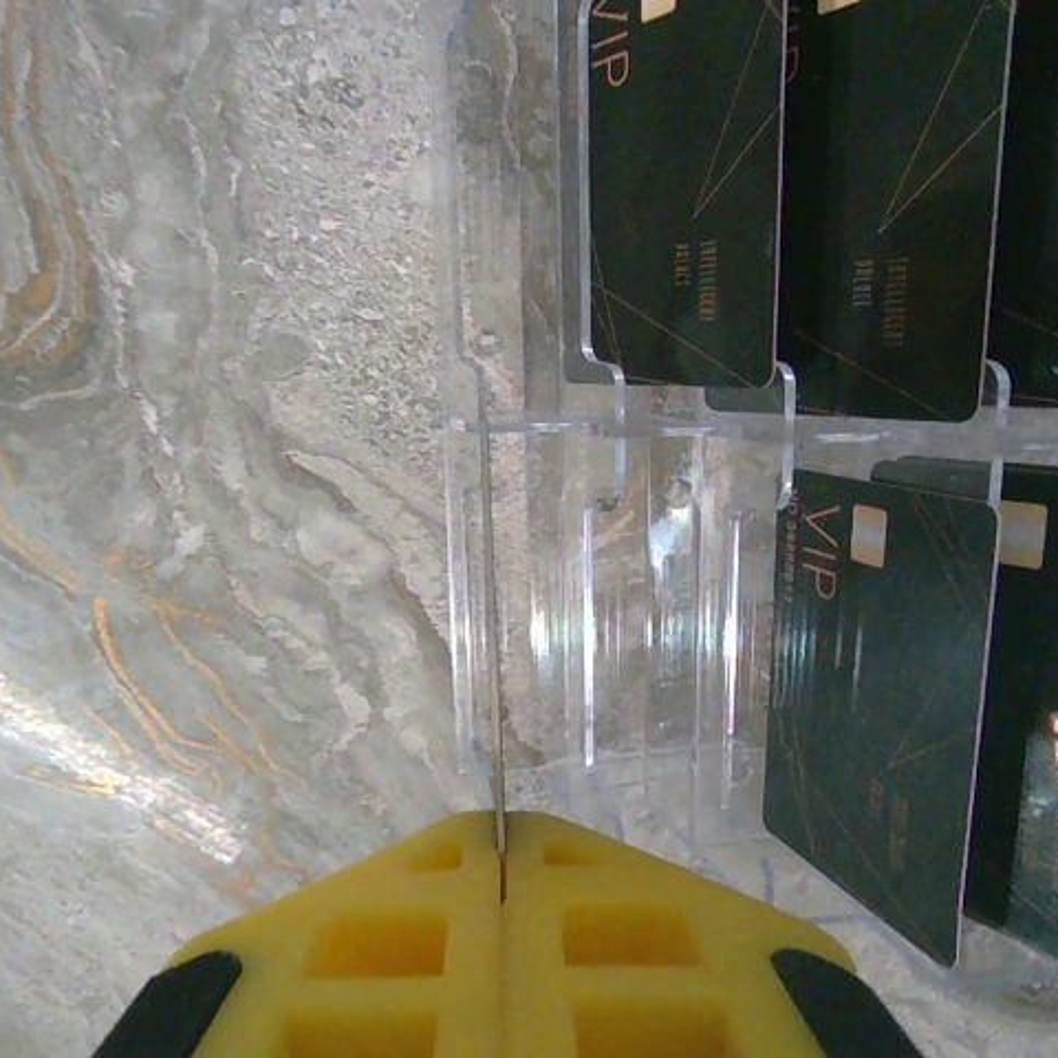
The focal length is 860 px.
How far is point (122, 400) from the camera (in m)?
0.206
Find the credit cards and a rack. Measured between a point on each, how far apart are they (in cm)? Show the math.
Credit cards: pixel (889, 199), depth ~ 13.7 cm
Rack: pixel (602, 640), depth ~ 23.6 cm
Gap across the image ~ 9.0 cm
Depth gap = 23.6 - 13.7 = 9.9 cm
Total distance = sqrt(gap across the image**2 + depth gap**2) = sqrt(9.0**2 + 9.9**2) = 13.4 cm
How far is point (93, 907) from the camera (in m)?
0.231
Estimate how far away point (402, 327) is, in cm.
21.2
